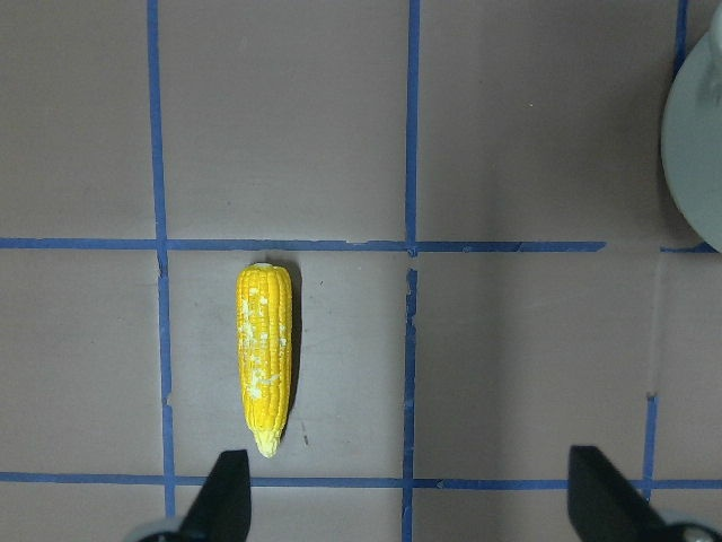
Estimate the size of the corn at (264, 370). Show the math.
Physical span ≈ 18.6 cm
Edge pixels: (264, 263), (264, 455)
Span in the image = 455 - 263 = 192 px
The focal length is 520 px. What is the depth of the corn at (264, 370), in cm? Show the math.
Depth = focal length · physical span / span in the image = 520 · 18.6 / 192 = 50.4 cm
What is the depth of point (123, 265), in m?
0.497
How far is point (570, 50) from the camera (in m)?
0.471
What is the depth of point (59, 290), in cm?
50.0
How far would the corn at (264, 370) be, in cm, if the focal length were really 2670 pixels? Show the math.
Depth = focal length · physical span / span in the image = 2670 · 18.6 / 192 = 258.7 cm
